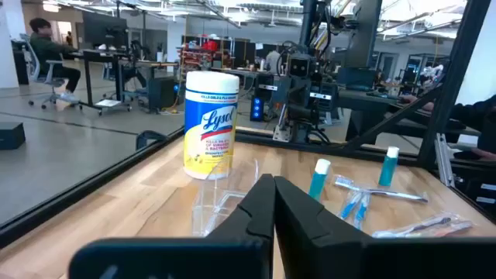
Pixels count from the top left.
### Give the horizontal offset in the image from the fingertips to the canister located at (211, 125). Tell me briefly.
Looks like 8.8 centimetres to the left.

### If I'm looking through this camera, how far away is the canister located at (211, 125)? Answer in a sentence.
The canister located at (211, 125) sits about 49.3 centimetres away.

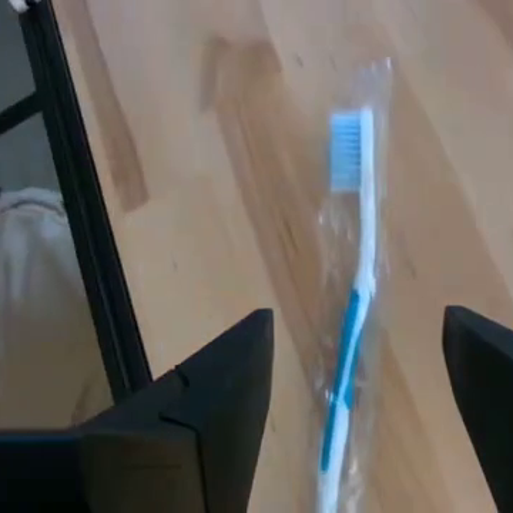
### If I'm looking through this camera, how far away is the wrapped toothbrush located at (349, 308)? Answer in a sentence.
The wrapped toothbrush located at (349, 308) sits about 16.1 centimetres away.

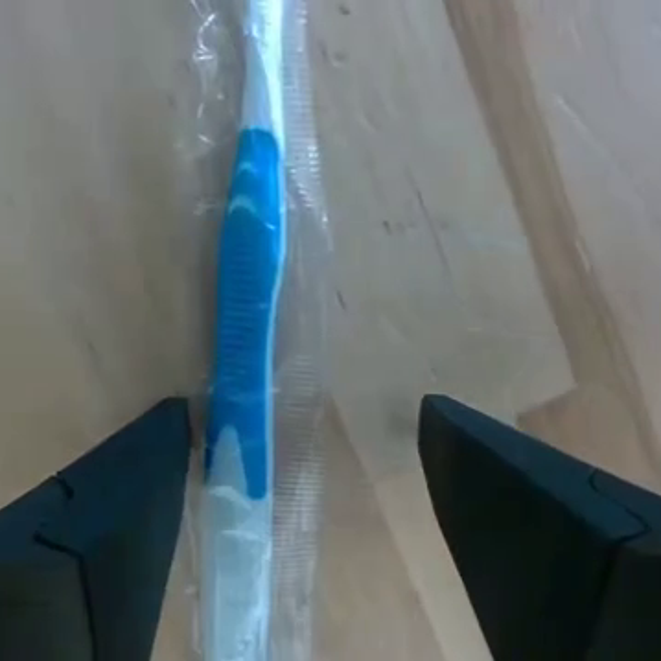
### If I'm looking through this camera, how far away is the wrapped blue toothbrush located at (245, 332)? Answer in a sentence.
The wrapped blue toothbrush located at (245, 332) sits about 9.5 centimetres away.

